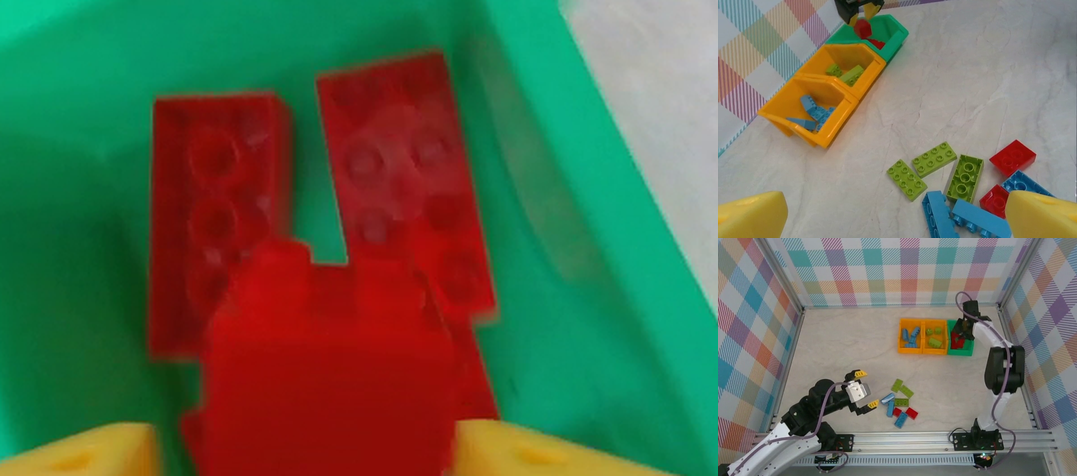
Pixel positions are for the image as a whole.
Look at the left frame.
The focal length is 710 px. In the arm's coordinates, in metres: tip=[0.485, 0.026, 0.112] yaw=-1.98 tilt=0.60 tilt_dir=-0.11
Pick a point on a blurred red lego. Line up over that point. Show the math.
Blurred red lego: pixel (327, 425)
Spot straight below the gripper: (303, 459)
Gap right in the image ~ 0.003 m
Gap up in the image ~ 0.005 m
Image right, in the arm's axes = (cos(yaw), sin(yaw)) = (cos(-1.98), sin(-1.98)) = (-0.398, -0.917)
Image up, in the arm's axes = (-sin(yaw), cos(yaw)) = (0.917, -0.398)
Move = gap right * image right + gap up * image up = 0.003 * (-0.398, -0.917) + 0.005 * (0.917, -0.398) = (0.003, -0.005) m
Target = tip + move = (0.485, 0.026) + (0.003, -0.005) = (0.488, 0.021) m
Length of the move = sqrt(0.003**2 + (-0.005)**2) = 0.006 m
Lined up before the move (within 0.02 m)? 0.006 < 0.02, so yes
